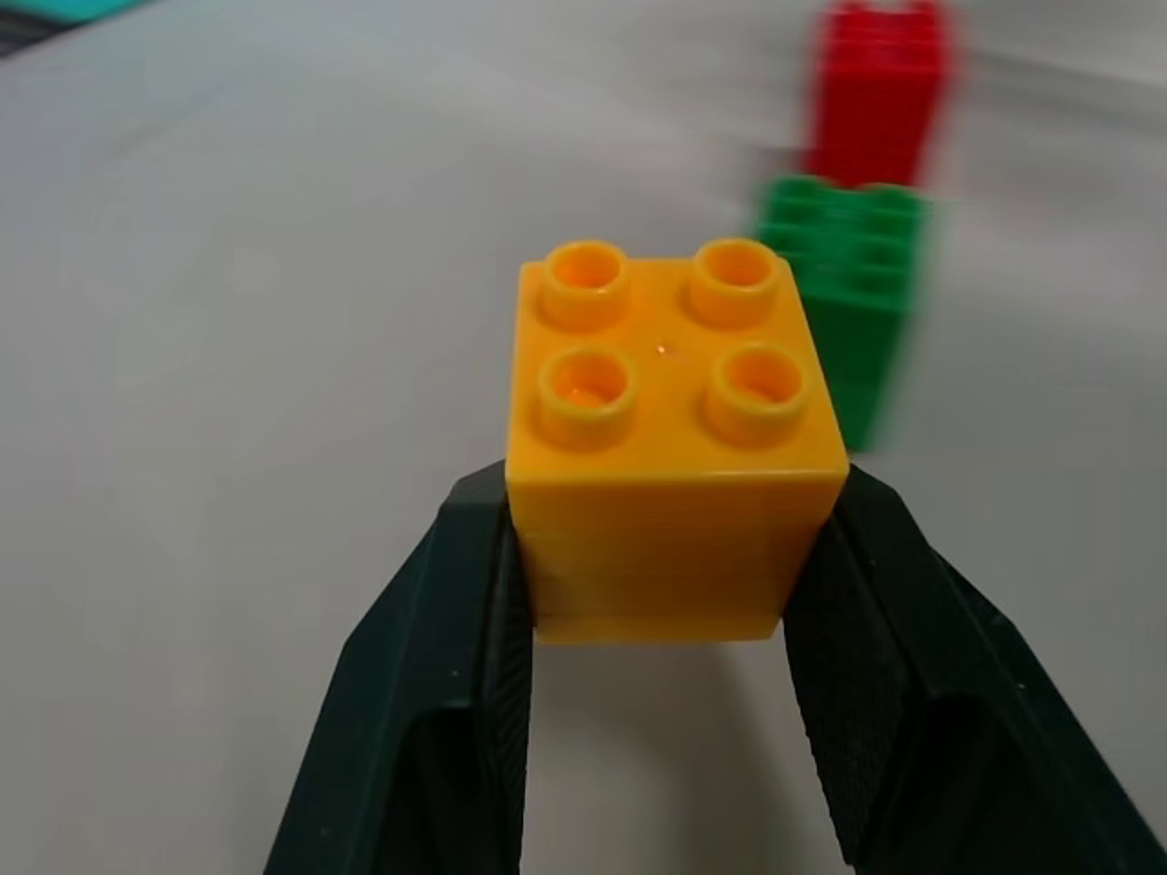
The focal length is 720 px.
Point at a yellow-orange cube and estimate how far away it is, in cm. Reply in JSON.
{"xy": [679, 456], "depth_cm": 7.0}
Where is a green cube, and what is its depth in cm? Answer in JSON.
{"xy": [848, 245], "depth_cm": 12.4}
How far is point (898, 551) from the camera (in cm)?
6.8
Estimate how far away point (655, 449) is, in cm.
7.1
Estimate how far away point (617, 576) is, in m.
0.081
